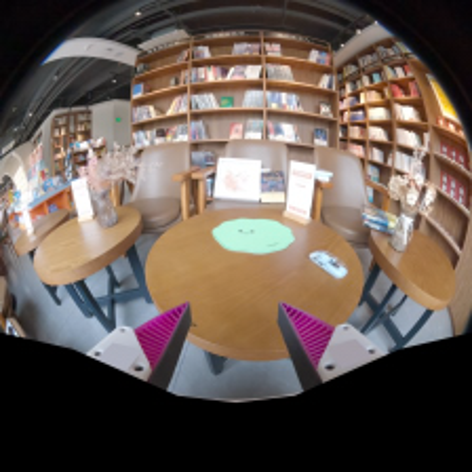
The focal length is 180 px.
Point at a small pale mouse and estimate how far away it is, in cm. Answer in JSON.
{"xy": [329, 264], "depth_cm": 41.3}
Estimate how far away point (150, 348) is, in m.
0.080
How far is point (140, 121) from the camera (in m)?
1.770
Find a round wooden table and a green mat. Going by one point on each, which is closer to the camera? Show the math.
Round wooden table: at (201, 274), depth ≈ 40.5 cm
Green mat: at (253, 237), depth ≈ 55.5 cm
Depths: 40.5 < 55.5
Closer to the camera: round wooden table
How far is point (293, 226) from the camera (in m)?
0.625
